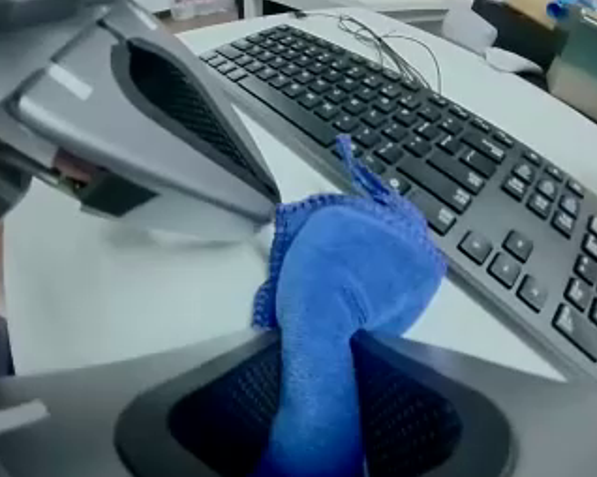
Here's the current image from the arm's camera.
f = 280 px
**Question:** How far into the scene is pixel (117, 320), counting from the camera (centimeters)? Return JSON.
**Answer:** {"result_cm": 12.8}

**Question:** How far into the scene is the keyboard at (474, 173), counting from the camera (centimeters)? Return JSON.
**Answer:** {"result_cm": 15.4}

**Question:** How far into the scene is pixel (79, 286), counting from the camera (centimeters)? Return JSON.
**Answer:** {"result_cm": 13.6}

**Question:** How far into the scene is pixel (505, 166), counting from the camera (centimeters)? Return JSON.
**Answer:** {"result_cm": 15.6}

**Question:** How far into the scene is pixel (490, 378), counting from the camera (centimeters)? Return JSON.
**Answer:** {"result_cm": 6.2}

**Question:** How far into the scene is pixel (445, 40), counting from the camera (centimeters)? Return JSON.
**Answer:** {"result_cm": 39.4}

